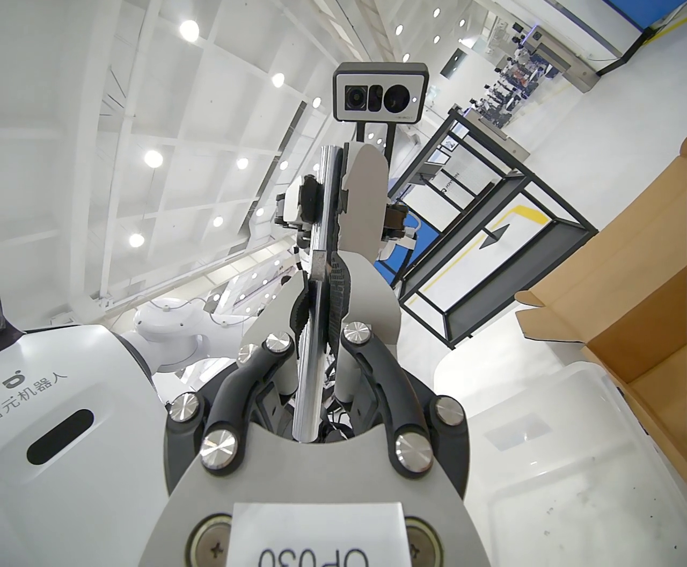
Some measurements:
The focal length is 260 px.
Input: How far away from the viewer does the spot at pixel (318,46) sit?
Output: Around 3.90 meters
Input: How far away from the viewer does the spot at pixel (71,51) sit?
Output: Around 2.04 meters
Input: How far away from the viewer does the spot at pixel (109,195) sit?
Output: Around 3.19 meters
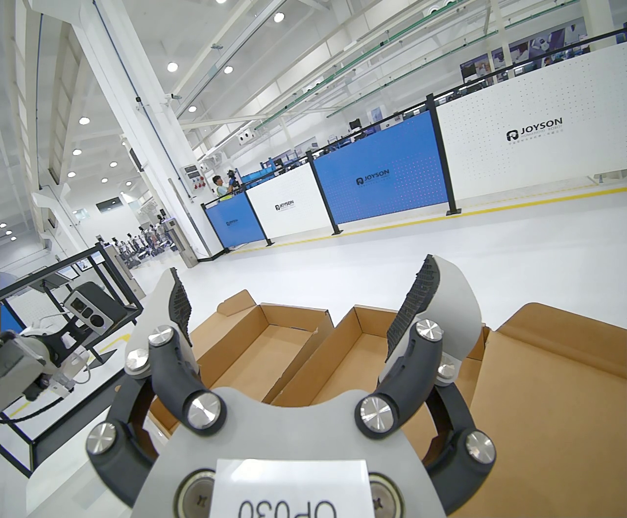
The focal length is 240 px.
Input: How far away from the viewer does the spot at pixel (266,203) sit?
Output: Around 3.54 meters
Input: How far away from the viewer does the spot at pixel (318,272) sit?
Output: Around 2.40 meters
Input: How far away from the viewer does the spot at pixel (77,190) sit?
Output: Around 5.12 meters
